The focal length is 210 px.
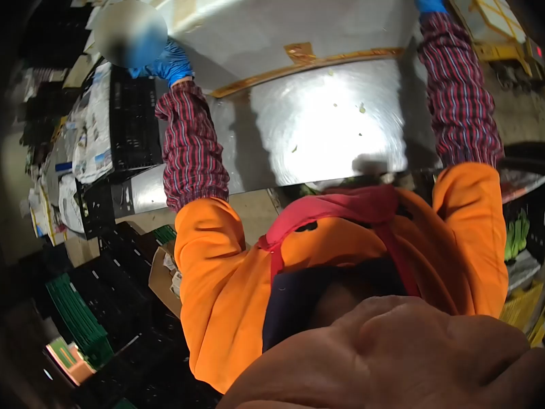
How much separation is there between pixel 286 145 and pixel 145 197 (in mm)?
702

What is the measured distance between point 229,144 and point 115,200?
808 millimetres

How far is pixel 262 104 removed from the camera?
571 millimetres

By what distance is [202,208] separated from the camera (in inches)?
10.85

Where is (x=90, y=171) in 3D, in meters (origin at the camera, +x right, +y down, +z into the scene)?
(-0.742, -0.145, 0.603)

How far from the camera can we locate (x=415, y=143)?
463 millimetres

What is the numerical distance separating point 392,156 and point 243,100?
0.466m

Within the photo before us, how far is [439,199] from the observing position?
214mm

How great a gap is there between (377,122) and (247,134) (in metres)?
0.378

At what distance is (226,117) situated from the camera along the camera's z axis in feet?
2.024

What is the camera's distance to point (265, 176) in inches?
25.28

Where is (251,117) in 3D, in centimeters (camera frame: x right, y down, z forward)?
(-6.4, -26.5, 59.9)

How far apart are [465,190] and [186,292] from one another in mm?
349

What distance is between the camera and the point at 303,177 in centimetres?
58.2

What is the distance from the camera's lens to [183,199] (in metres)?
0.294

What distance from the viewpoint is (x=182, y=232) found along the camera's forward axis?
257mm

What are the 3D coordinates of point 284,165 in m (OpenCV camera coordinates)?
(0.035, -0.111, 0.588)
